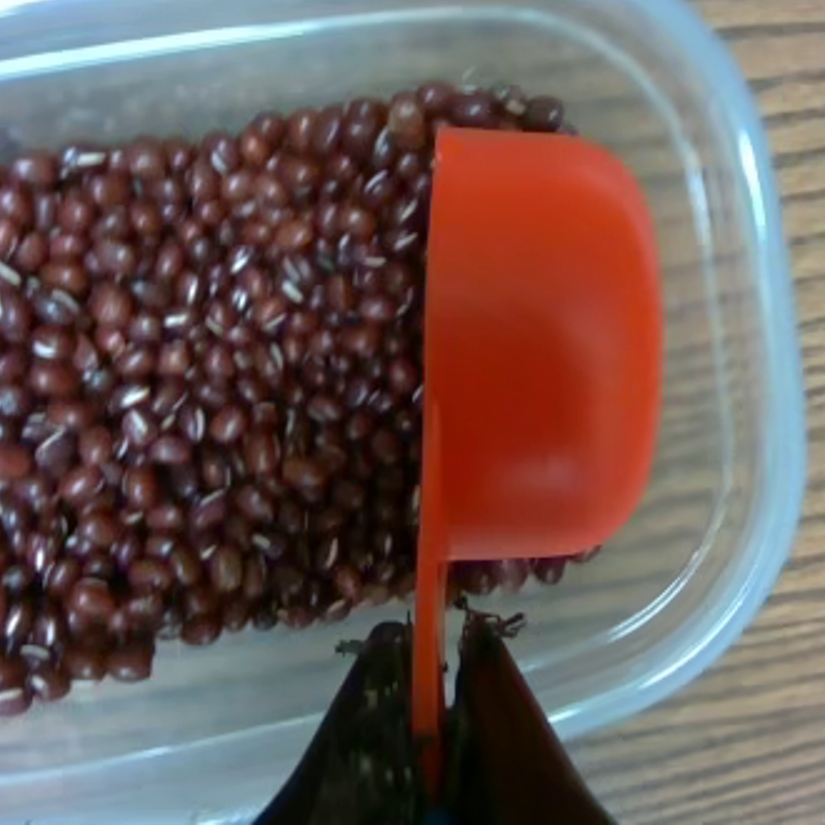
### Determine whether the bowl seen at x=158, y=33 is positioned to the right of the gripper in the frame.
Nope

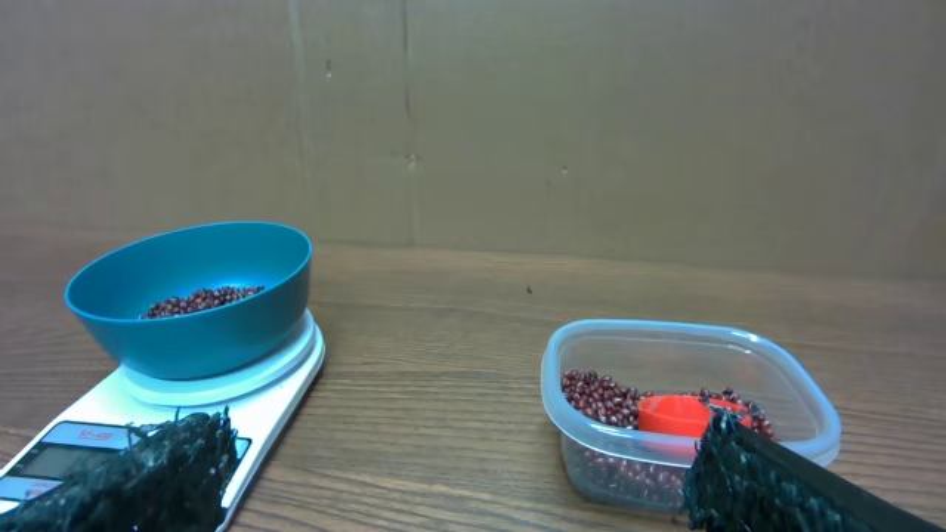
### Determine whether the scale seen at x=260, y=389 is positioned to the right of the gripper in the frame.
Nope

